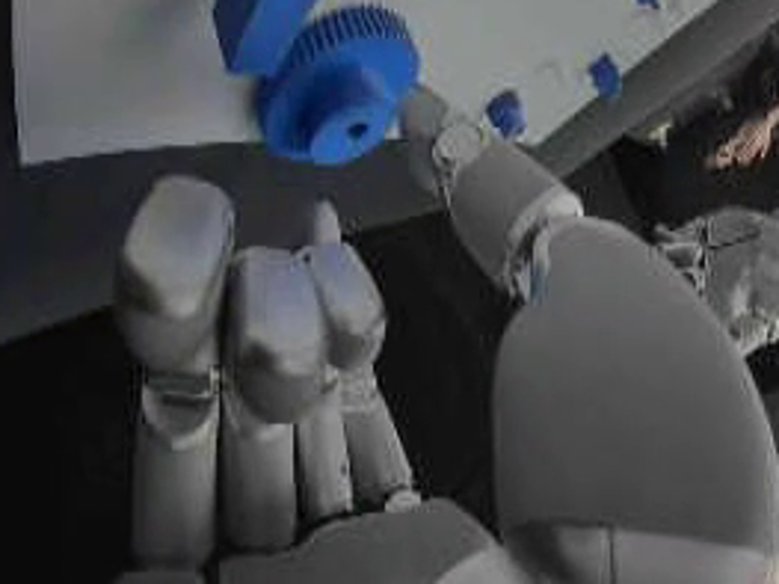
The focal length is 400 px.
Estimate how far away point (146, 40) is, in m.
0.081
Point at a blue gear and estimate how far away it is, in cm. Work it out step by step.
Pixel: (345, 75)
Opposite edges: (287, 157), (395, 15)
Span in pixels = √((395 − 287)² + (157 − 15)²) = 178 px
Physical span ≈ 5.6 cm
Distance from the camera = focal length × physical span ÷ span in pixels = 400 × 5.6 ÷ 178 = 12.6 cm
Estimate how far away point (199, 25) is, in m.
0.088
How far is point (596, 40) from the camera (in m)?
0.227
